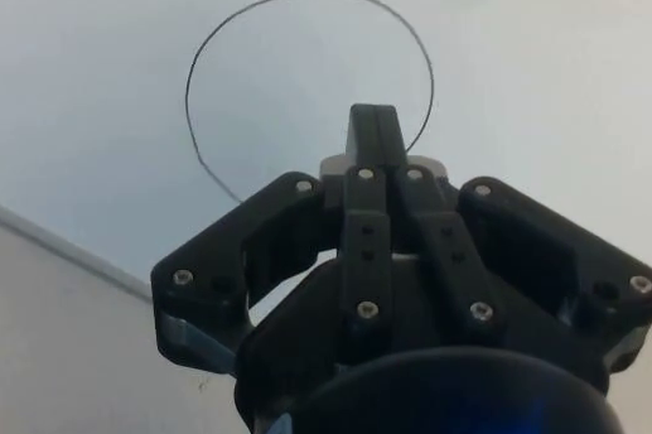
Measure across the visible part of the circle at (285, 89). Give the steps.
Real size ≈ 14.3 cm
Edge pixels: (186, 120), (423, 47)
Apparent size = sqrt((423 - 186)^2 + (120 - 47)^2) = 248 px
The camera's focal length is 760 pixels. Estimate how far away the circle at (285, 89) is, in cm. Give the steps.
Distance = focal length * real size / apparent size = 760 * 14.3 / 248 = 43.8 cm
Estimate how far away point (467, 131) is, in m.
0.452
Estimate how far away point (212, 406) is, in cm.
65.4
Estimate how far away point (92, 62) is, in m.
0.436
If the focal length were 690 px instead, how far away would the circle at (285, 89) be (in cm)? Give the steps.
Distance = focal length * real size / apparent size = 690 * 14.3 / 248 = 39.8 cm
